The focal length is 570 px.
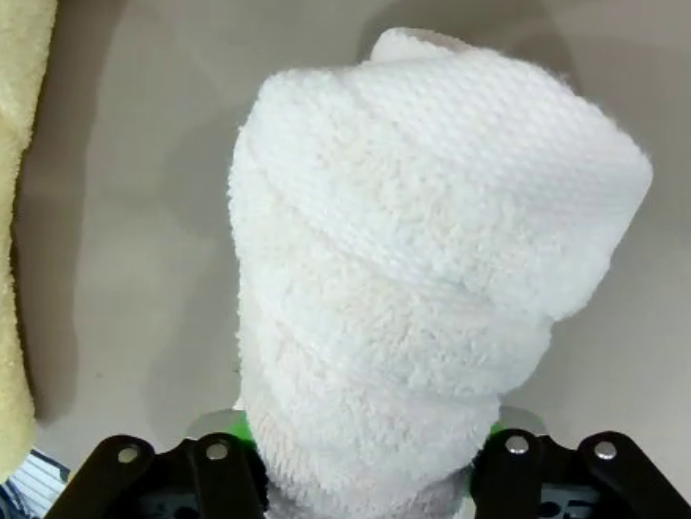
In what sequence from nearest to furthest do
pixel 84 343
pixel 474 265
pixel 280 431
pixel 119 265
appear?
pixel 474 265 < pixel 280 431 < pixel 119 265 < pixel 84 343

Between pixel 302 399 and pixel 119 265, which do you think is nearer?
pixel 302 399

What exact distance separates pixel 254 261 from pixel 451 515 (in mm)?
71

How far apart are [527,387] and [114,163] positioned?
146 millimetres

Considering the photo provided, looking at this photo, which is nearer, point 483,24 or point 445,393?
point 445,393

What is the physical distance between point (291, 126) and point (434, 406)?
5.5 cm

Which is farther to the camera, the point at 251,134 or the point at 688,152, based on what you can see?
the point at 688,152

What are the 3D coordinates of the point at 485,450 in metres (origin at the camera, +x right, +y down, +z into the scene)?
(0.028, 0.039, 0.110)

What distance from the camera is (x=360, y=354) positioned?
0.313 feet

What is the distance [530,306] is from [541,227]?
15mm

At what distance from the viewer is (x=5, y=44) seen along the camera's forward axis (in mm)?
121

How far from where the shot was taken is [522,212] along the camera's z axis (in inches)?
3.35

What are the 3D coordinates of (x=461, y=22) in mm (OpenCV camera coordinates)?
(27, -56, 127)

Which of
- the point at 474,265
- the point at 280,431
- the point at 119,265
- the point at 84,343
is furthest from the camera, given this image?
the point at 84,343

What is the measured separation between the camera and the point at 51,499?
54.6 centimetres

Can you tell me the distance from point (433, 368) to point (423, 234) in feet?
0.078

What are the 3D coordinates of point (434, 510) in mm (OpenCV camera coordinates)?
(18, 53, 113)

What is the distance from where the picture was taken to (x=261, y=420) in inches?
4.39

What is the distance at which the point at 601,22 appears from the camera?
0.119m

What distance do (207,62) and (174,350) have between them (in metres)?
0.101

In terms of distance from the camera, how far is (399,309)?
3.60 inches

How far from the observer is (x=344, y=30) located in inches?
5.29

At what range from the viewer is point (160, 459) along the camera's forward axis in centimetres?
10.8
